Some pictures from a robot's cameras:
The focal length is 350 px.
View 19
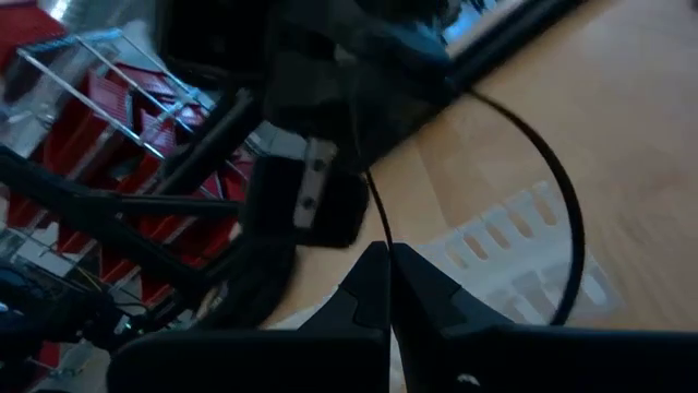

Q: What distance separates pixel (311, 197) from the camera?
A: about 183 mm
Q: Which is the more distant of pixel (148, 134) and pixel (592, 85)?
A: pixel (148, 134)
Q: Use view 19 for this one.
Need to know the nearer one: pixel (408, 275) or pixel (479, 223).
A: pixel (408, 275)
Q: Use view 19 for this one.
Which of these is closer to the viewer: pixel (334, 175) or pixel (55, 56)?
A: pixel (334, 175)
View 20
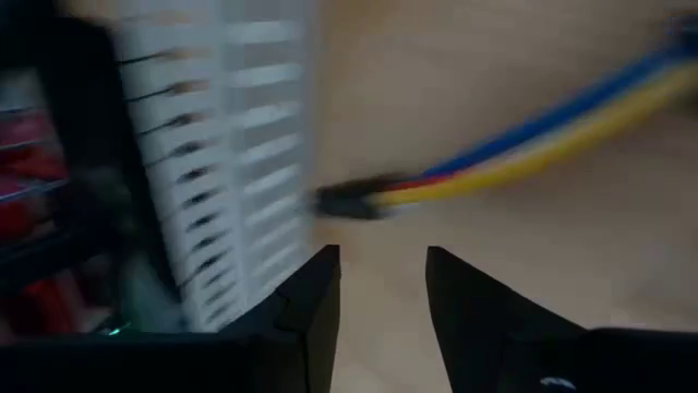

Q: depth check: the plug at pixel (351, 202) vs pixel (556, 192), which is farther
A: the plug at pixel (351, 202)
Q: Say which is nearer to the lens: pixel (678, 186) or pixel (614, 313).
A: pixel (678, 186)
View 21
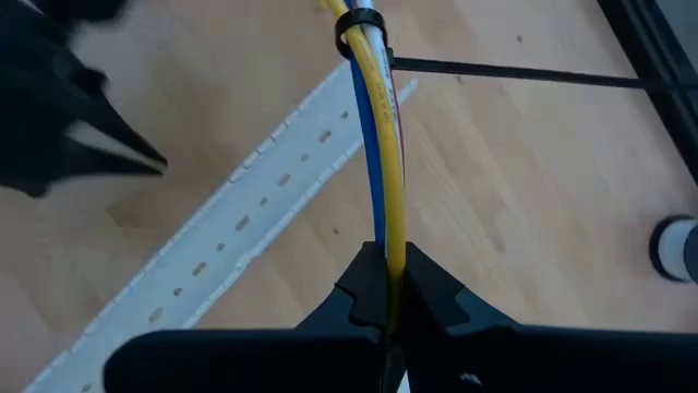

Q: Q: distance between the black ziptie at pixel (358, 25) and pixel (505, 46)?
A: about 292 mm
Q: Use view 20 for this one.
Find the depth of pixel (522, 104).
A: about 94 mm
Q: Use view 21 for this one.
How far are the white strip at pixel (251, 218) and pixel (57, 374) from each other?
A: about 189 mm
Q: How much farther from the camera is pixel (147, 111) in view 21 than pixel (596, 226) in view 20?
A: 191 mm
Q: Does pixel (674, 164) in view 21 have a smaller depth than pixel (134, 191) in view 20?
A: no
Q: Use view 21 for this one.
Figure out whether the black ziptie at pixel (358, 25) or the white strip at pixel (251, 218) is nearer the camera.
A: the black ziptie
